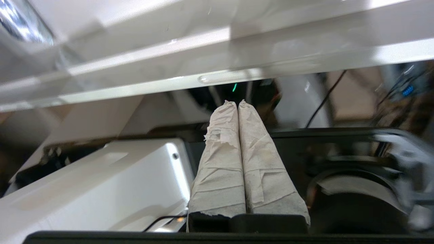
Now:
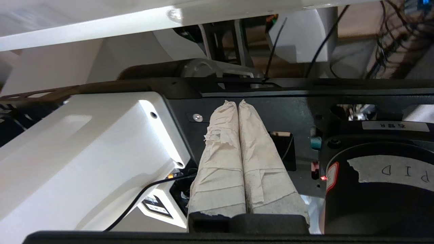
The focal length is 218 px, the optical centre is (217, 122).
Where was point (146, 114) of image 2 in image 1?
[169, 155]
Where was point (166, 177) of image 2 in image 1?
[178, 214]
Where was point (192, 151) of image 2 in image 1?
hidden
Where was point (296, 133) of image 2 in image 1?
hidden
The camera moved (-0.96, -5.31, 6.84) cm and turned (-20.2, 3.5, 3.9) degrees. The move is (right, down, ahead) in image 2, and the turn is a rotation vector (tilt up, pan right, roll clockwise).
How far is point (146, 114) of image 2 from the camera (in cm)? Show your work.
Same point in image 1: (169, 155)
Lens distortion: small
Without the rotation = (169, 155) rotated by (20.2, -3.5, -3.9) degrees = (154, 81)
Parallax in y = 81 - 114 = -33 px
Pixels from centre = 81 - 122 = -41 px
Depth = (focal length · move down - pixels from centre · move ahead) / parallax = (218 · (-5.31) - (-41) · 6.84) / (-33) = (-1157.58 - (-280.44)) / (-33) = -877.14 / (-33) = 26.6 cm
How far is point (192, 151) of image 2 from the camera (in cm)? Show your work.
Same point in image 1: hidden, so can't triangulate
Depth ≈ 30.8 cm
